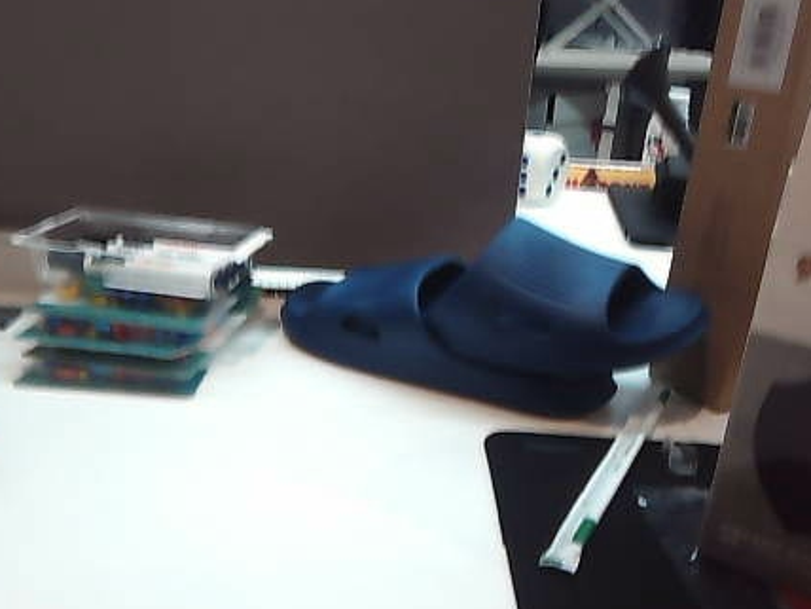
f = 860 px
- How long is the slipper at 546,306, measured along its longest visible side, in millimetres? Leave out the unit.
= 140
